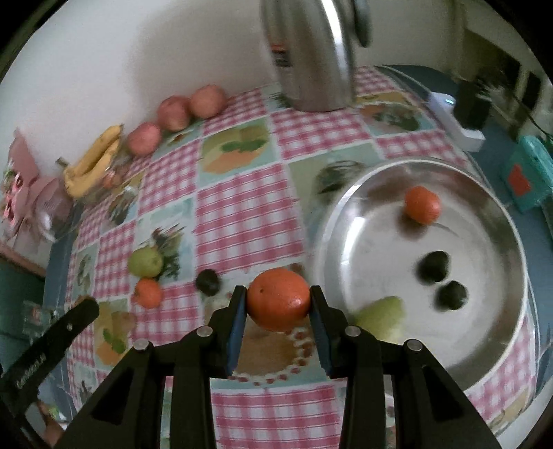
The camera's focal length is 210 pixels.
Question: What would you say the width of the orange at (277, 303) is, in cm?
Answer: ~3.3 cm

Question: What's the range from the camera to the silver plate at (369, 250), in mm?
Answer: ~185 mm

